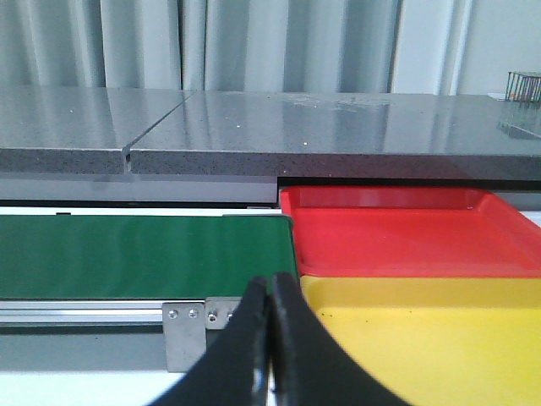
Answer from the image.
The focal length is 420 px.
Operator: how far do I still have to push forward to be even with the yellow tray located at (x=422, y=338)
(in inches) Answer in a sentence.
Robot: I'd say 8.4 inches.
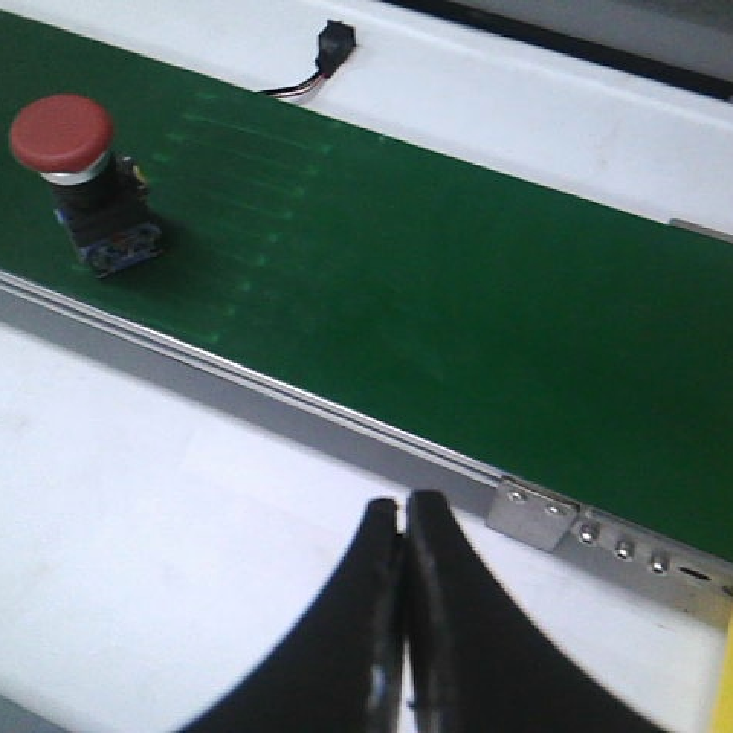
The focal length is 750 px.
Operator: how far do I still have to push forward to be even with the red button located at (x=78, y=182)
(in inches) Answer in a sentence.
Robot: I'd say 8.1 inches.
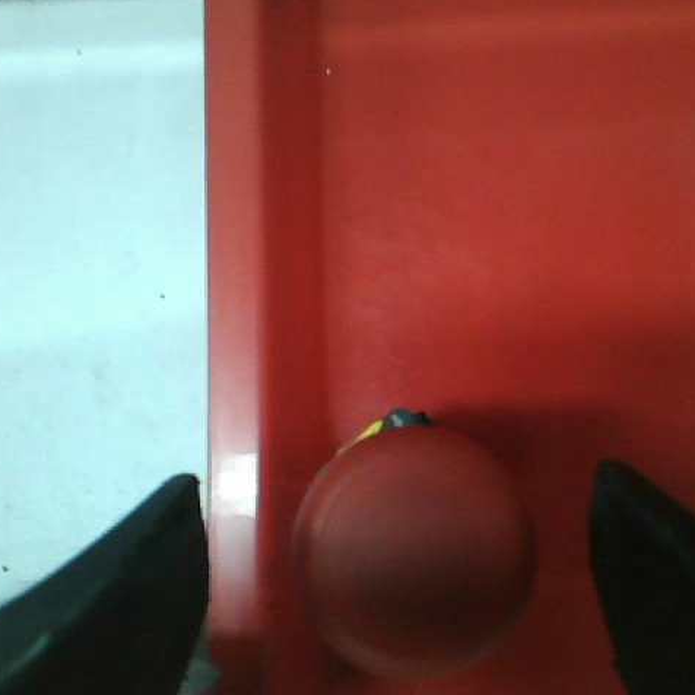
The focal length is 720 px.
Operator: how far do I still have to push forward to be even with the red tray located at (x=589, y=257)
(in inches) Answer in a sentence.
Robot: I'd say 3.4 inches.
